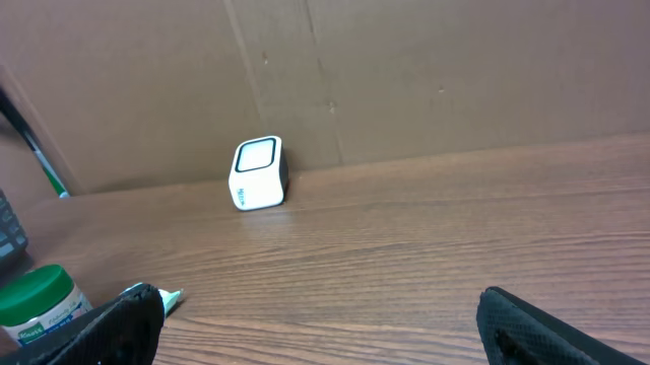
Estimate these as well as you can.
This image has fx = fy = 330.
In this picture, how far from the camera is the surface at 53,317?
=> About 33.6 cm.
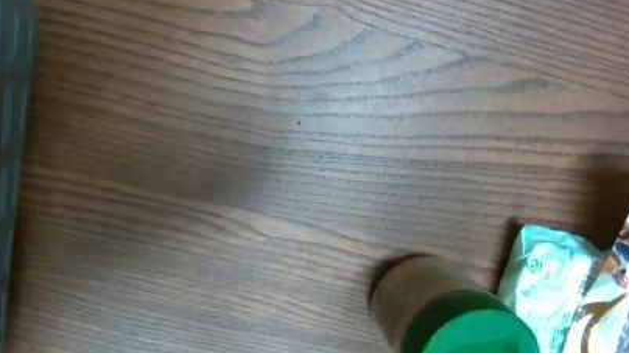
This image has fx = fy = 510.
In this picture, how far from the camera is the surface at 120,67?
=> About 28.5 cm.
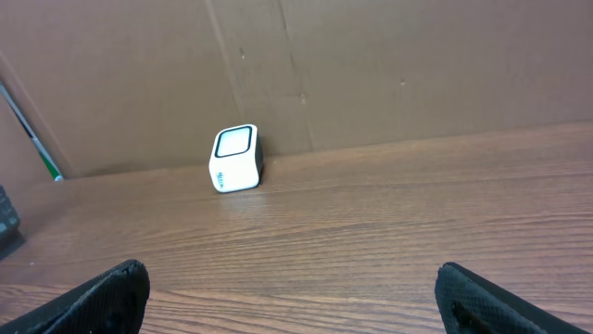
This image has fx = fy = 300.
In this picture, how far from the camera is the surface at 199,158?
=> About 75.4 cm.
